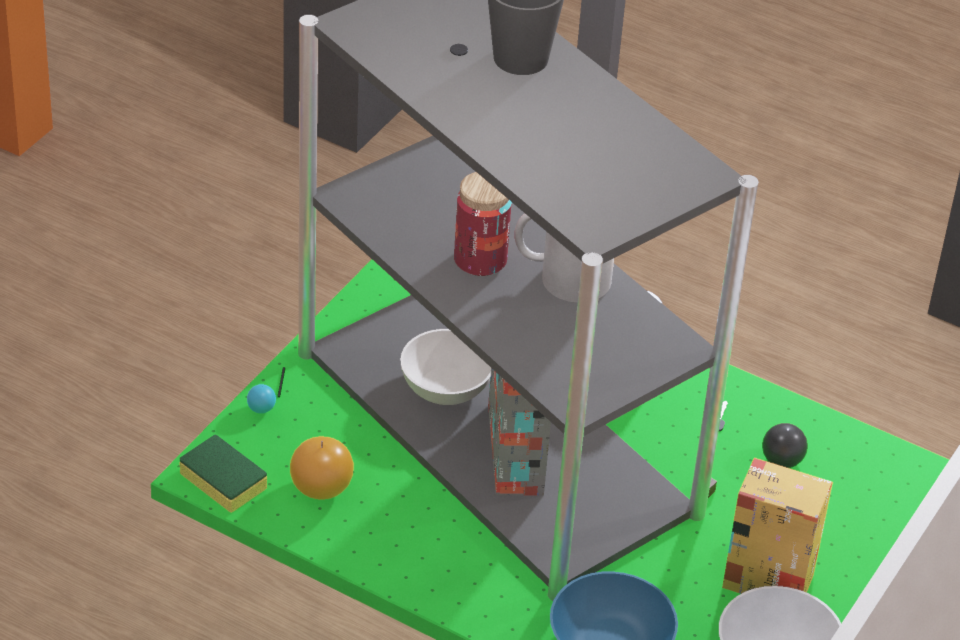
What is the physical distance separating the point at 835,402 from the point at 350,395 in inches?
49.62

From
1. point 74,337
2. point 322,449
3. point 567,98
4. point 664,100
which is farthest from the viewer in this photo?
point 664,100

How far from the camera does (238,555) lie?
398.9 centimetres

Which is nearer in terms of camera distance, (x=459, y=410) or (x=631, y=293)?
(x=631, y=293)

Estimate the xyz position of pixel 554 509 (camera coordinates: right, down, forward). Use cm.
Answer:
(9.0, 22.9, 314.7)

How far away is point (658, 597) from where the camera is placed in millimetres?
3027

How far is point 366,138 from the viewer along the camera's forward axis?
4725 mm

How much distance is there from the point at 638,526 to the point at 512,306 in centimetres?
32.3

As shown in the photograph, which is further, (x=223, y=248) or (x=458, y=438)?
(x=223, y=248)

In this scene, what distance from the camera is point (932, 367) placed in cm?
437.7

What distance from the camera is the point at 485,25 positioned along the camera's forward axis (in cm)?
299.8

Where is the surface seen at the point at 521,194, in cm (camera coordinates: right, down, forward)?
(4.4, -13.4, 277.9)

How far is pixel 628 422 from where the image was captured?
3284 mm

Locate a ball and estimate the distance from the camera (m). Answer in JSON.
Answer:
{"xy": [785, 445], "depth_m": 3.199}

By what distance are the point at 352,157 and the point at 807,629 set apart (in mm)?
1905

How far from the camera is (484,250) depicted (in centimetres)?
303.1

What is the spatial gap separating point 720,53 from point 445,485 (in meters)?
2.014

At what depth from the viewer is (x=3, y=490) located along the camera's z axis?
406.3 centimetres

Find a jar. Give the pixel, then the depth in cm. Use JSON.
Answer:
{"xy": [481, 227], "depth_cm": 300.7}
